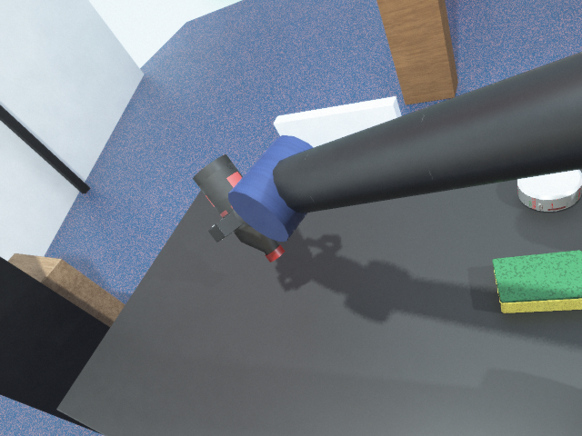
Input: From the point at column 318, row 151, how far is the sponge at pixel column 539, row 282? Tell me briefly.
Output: ~38.6 cm
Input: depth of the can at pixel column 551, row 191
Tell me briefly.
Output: Close to 58.3 cm.
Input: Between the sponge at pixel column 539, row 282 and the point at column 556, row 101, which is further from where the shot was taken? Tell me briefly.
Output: That would be the sponge at pixel column 539, row 282.
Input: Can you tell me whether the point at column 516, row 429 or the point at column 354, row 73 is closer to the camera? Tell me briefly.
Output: Closer: the point at column 516, row 429
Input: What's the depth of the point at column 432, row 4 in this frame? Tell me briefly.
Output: 167.2 cm.
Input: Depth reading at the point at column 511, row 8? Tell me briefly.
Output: 228.9 cm or so.
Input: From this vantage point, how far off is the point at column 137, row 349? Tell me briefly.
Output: 78.5 cm or so.
